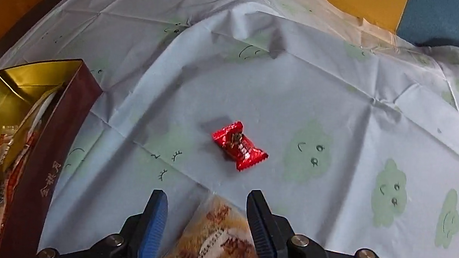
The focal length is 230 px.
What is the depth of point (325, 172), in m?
0.184
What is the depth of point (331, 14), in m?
0.528
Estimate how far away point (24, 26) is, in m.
0.540
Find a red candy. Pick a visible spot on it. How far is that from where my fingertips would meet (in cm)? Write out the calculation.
Where the fingertips would meet: at (208, 197), depth ~ 12.9 cm
Red candy: at (229, 138), depth ~ 20.1 cm
Ahead = object depth - fingertip depth = 20.1 - 12.9 = 7.2 cm
Right of the fingertips ~ 1.9 cm
Down from the fingertips ~ -3.3 cm
Distance = sqrt(ahead**2 + right**2 + down**2) = sqrt(7.2**2 + 1.9**2 + (-3.3)**2) = 8.1 cm
